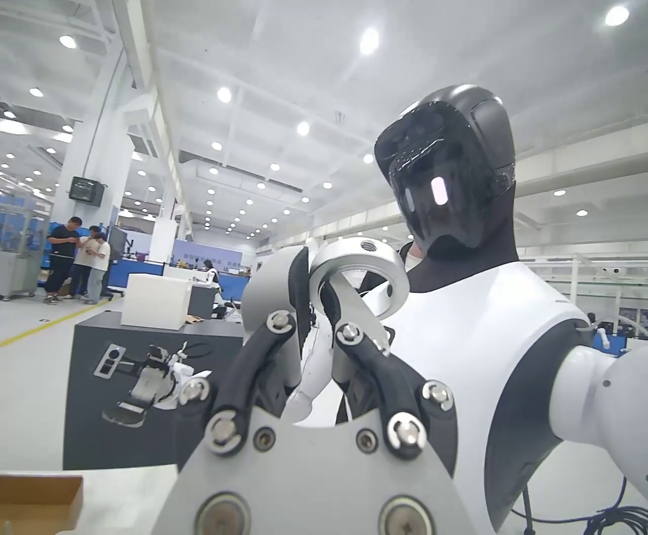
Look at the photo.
Q1. Which is farther from the spot the photo was taken from, the surface at (102,118) or the surface at (311,228)?
A1. Farther: the surface at (311,228)

Q2. Say how far the surface at (513,57) is from the surface at (290,25). In m, please.
A2. The distance is about 3.30 m.

Q3. If you measured from the camera, how much farther would the surface at (290,25) be than the surface at (473,440)? In m, please.
A3. 3.05 m farther.

Q4. The surface at (403,179) or the surface at (110,86): which one is nearer the camera?
A4. Should be the surface at (403,179).

Q5. Say the depth of the surface at (513,57). In m, please.
A5. 3.21 m, roughly.

Q6. Can you estimate how far the surface at (473,440) is from the surface at (403,179)? In m, please.
A6. It comes to 0.33 m.

